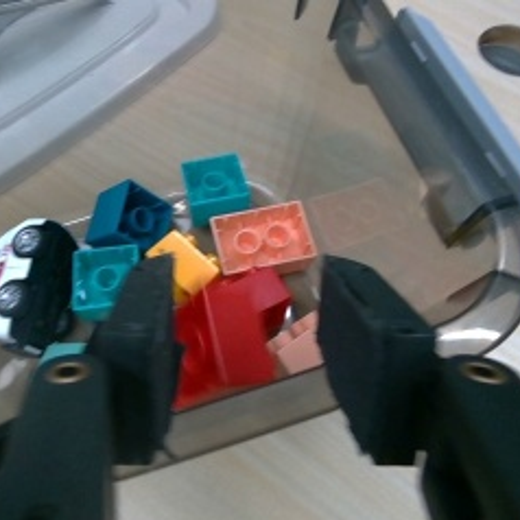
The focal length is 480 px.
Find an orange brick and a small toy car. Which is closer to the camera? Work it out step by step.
Orange brick: pixel (265, 237), depth ≈ 24.2 cm
Small toy car: pixel (16, 282), depth ≈ 21.0 cm
Compare the depths: 21.0 < 24.2
Closer to the camera: small toy car
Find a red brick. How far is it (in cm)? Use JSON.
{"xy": [237, 328], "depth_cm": 20.7}
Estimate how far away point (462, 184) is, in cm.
13.4
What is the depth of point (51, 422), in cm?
6.0
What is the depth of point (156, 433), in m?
0.080
